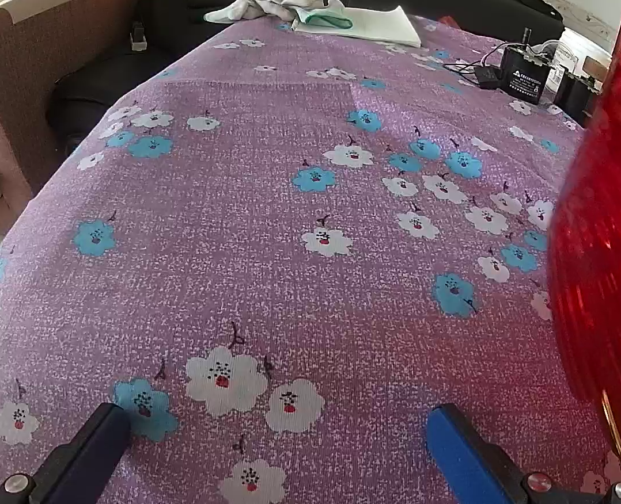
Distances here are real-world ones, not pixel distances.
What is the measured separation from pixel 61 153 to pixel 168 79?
1.143 metres

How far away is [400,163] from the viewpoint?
208 millimetres

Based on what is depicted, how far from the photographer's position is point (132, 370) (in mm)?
108

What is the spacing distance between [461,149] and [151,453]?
0.236m

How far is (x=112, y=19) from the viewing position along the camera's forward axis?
106.1 centimetres

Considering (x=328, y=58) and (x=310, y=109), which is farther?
(x=328, y=58)

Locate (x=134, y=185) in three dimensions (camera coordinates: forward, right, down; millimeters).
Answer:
(172, -93, -39)

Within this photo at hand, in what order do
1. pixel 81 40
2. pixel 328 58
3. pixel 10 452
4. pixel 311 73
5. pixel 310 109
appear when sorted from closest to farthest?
pixel 10 452, pixel 310 109, pixel 311 73, pixel 328 58, pixel 81 40

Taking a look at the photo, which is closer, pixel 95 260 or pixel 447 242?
pixel 95 260

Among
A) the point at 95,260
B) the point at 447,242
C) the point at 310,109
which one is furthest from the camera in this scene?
the point at 310,109

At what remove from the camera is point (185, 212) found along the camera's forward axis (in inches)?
6.47

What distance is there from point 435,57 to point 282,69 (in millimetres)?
219

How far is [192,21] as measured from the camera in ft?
3.853

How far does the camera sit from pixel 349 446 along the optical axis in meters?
0.102

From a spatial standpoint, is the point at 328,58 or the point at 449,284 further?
the point at 328,58

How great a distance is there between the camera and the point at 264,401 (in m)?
0.109

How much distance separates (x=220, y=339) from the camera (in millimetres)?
122

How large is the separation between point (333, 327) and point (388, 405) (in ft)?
0.118

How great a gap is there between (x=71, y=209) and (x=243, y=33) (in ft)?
1.143

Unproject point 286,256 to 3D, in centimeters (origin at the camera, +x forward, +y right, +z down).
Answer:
(15.3, -1.0, 0.2)

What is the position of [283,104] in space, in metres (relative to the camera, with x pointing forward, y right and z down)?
(0.245, -0.018, -0.110)

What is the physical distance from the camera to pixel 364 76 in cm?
30.8

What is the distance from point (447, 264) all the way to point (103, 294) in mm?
152
